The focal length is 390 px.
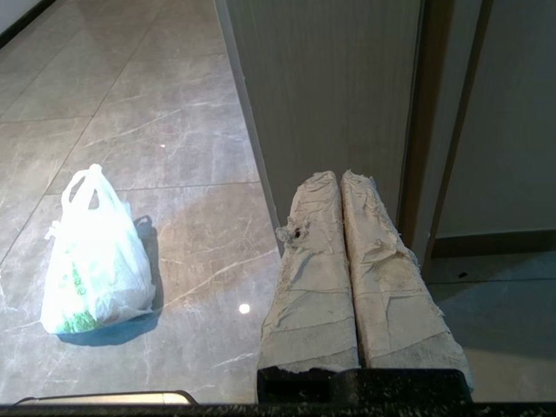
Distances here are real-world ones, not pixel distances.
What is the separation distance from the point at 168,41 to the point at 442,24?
1.76 m

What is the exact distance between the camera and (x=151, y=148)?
133.0cm

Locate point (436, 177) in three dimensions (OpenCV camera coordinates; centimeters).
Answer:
(22.5, -4.4, 53.6)

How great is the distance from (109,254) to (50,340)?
276 millimetres

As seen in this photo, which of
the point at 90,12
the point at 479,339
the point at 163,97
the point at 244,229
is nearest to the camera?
the point at 479,339

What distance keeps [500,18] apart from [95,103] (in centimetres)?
148.9

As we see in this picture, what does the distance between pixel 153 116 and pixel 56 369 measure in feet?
2.96

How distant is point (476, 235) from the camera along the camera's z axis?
84.2 cm

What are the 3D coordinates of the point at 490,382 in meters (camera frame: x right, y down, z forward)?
(0.416, 0.341, 0.727)

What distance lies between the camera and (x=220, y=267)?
3.215 feet

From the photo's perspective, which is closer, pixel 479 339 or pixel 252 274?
pixel 479 339

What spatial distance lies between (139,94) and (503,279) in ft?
4.67

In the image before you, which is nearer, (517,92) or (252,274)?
(517,92)

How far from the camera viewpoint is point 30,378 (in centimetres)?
86.5

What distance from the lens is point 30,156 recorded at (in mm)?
1392

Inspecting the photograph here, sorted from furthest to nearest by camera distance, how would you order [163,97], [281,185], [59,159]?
[163,97], [59,159], [281,185]

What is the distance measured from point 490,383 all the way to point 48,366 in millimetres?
928

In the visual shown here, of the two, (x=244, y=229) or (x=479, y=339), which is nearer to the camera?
(x=479, y=339)

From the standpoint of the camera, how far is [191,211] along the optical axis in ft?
3.67

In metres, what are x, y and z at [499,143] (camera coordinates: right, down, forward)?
(0.388, -0.115, 0.651)

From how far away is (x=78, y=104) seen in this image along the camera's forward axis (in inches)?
62.12

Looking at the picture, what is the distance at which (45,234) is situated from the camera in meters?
1.14

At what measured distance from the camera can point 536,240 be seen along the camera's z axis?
33.67 inches
